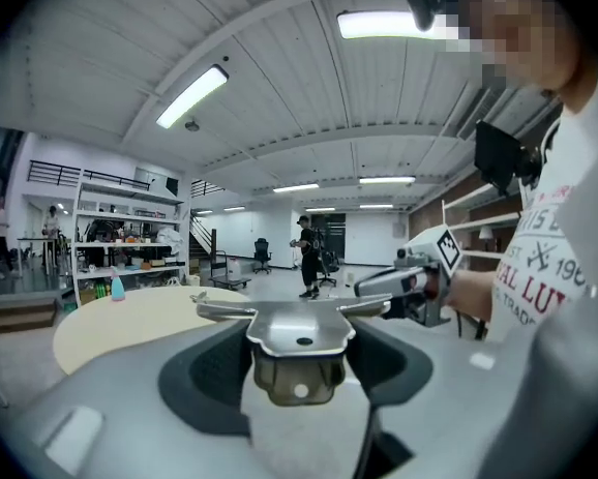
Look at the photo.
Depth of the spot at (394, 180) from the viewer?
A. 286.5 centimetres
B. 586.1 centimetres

A. 286.5 centimetres

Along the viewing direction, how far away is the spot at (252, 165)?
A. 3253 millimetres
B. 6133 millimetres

A. 3253 millimetres

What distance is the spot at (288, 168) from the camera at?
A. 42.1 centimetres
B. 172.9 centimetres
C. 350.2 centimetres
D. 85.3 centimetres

C. 350.2 centimetres

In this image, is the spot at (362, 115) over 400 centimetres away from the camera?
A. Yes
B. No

B. No

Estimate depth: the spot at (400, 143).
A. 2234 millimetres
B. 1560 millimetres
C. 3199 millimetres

A. 2234 millimetres

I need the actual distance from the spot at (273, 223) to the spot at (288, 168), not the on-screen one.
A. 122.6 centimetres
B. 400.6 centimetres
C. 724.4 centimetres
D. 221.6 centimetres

D. 221.6 centimetres

